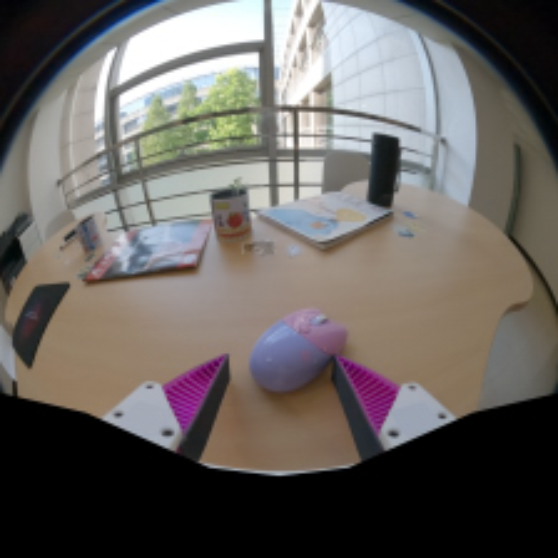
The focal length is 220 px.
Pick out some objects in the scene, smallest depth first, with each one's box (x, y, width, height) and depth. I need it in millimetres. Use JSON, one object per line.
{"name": "purple computer mouse", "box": [249, 309, 100, 82], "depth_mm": 163}
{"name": "pen cup", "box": [209, 189, 43, 50], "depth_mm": 362}
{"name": "red magazine", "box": [85, 219, 127, 62], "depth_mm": 387}
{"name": "white book", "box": [259, 192, 135, 57], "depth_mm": 436}
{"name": "black cylindrical speaker", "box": [366, 135, 35, 72], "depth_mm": 452}
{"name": "gray chair", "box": [321, 149, 48, 43], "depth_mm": 1173}

